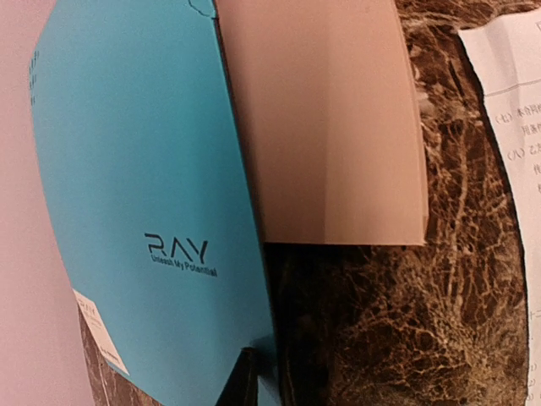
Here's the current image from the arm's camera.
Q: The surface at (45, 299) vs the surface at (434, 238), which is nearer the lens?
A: Closer: the surface at (434, 238)
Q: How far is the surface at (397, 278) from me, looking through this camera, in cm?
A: I'd estimate 10.4cm.
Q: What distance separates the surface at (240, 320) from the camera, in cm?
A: Looks like 10.1cm.
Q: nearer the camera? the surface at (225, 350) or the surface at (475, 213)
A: The surface at (475, 213) is closer.
